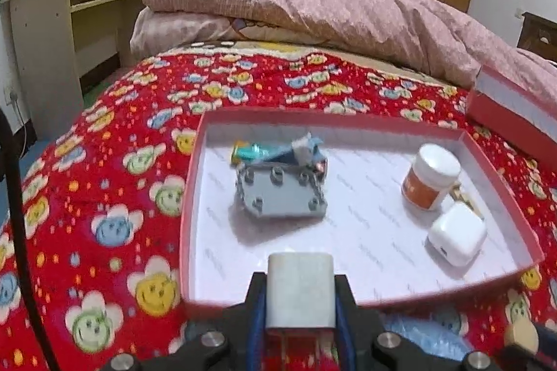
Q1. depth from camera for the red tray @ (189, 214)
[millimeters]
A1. About 180 millimeters

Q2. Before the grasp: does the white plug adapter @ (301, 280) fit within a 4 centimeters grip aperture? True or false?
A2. True

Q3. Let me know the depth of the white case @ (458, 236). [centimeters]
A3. About 20.5 centimeters

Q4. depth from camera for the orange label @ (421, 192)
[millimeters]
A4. About 233 millimeters

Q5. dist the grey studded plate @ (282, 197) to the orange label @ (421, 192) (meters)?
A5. About 0.115 meters

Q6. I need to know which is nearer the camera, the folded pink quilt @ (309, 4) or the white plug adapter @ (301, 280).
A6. The white plug adapter

